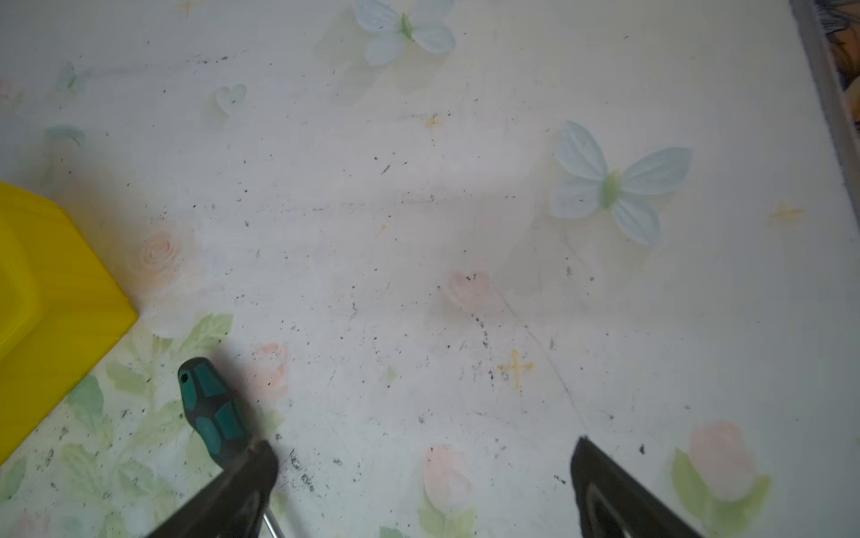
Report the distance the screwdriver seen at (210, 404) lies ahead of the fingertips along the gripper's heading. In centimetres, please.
Looks like 9cm.
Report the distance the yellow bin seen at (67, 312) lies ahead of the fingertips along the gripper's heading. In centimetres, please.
Looks like 12cm.
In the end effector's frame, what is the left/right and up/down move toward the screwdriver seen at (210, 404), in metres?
Go 0.15m left and 0.08m down.
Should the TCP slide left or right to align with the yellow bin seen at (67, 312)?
My answer: left.
